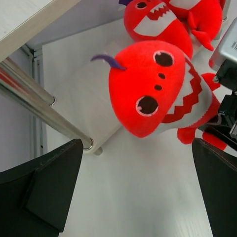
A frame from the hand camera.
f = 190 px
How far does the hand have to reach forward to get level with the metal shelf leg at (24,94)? 0.08 meters ahead.
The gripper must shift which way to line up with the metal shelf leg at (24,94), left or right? left
